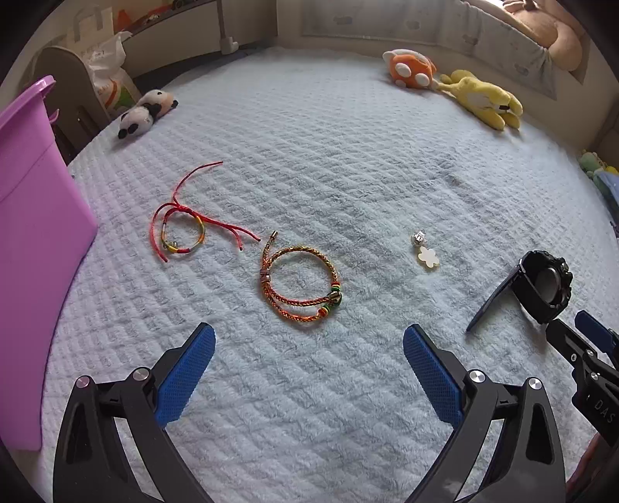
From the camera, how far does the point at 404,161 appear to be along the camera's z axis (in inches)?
9.36

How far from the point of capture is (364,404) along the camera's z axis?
0.118 metres

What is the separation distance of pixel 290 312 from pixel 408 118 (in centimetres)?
34.8

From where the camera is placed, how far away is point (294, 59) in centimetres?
55.1

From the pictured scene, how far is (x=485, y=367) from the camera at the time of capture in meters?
0.120

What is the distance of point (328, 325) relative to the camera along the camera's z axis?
0.479ft

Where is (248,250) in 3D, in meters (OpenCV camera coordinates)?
(-0.046, -0.006, 0.176)

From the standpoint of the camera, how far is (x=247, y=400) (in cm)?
12.0

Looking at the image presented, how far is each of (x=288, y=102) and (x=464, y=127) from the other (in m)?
0.323

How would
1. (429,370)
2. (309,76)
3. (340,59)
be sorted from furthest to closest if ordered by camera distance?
(340,59) > (309,76) > (429,370)

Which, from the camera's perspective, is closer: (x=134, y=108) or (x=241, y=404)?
(x=241, y=404)

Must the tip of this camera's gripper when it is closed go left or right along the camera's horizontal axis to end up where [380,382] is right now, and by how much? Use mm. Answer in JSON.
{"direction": "right", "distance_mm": 43}

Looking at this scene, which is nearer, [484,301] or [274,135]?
[484,301]

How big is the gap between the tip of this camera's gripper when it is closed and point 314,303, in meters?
0.019

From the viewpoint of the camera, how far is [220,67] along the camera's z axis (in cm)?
52.0

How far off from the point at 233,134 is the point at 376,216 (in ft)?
0.701

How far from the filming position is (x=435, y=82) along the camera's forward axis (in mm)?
409

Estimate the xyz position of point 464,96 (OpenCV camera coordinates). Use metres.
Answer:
(0.365, -0.384, 0.372)

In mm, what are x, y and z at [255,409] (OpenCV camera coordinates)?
(-32, 88, 117)

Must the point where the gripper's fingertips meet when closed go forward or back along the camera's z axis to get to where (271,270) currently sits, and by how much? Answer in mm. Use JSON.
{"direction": "forward", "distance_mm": 37}

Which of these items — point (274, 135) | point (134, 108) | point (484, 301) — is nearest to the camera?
point (484, 301)

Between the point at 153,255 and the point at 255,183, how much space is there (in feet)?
0.382

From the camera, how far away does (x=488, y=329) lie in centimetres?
13.6

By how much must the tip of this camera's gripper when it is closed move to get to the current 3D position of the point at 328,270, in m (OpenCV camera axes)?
(0.014, -0.027, 0.036)

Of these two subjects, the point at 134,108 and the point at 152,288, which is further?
the point at 134,108

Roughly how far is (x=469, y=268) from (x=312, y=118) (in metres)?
0.268

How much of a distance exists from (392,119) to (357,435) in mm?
378
